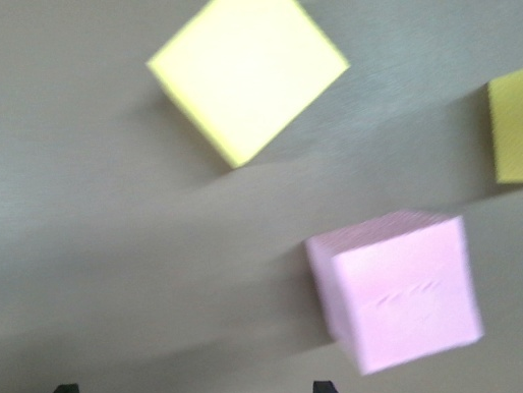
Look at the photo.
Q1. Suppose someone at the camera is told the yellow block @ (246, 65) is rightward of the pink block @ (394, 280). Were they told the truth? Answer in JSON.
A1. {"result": "no"}

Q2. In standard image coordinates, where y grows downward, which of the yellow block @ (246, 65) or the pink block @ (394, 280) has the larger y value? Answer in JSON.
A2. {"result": "the pink block"}

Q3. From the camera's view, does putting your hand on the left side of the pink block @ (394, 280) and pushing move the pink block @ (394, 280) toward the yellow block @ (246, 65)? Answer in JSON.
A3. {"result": "no"}

